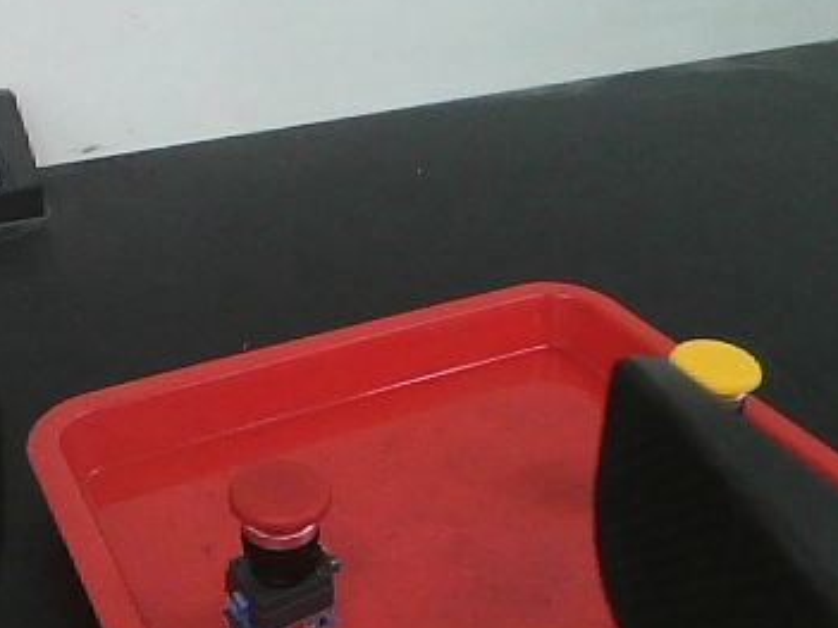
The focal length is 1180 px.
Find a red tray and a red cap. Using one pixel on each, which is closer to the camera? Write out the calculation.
Red tray: pixel (447, 419), depth ≈ 61.2 cm
Red cap: pixel (278, 497), depth ≈ 43.5 cm
Comparison: 43.5 < 61.2
Closer to the camera: red cap
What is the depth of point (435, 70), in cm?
105.1
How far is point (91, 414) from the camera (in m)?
0.564
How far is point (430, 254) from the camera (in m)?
0.788
